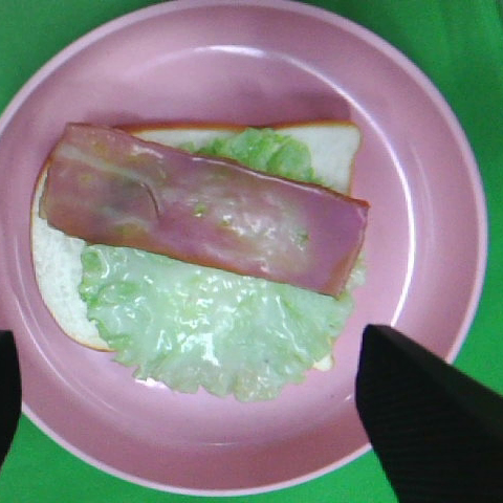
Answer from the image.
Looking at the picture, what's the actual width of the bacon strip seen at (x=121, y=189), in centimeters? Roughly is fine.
roughly 4 cm

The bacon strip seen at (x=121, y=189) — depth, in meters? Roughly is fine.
roughly 0.20 m

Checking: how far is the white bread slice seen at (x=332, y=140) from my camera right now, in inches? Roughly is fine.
roughly 8 in

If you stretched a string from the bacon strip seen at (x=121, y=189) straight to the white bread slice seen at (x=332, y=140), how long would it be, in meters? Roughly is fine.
roughly 0.09 m

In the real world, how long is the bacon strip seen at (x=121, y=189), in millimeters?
roughly 127 mm

